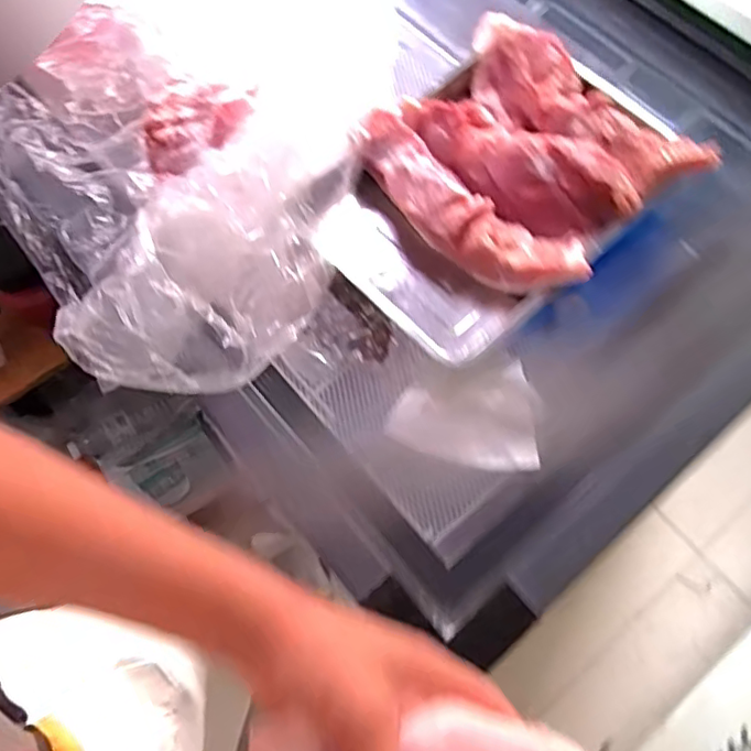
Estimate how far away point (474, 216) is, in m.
0.643
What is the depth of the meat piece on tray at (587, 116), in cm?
72.3
